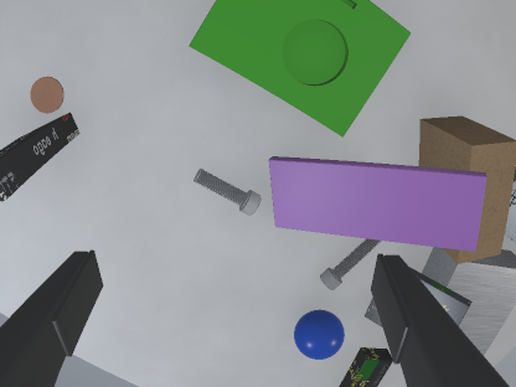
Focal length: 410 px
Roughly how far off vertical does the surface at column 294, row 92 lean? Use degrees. 90°
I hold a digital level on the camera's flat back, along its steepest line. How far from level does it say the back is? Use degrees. 23°
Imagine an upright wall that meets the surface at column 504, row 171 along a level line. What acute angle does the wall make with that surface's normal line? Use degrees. 0°
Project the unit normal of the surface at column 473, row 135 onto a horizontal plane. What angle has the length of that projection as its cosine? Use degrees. 0°
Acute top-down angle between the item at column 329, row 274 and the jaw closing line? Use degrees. 47°
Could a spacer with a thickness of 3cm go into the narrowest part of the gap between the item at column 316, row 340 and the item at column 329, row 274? No
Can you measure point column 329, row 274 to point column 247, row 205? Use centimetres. 8cm
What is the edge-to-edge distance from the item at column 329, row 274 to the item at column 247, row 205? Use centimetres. 8cm
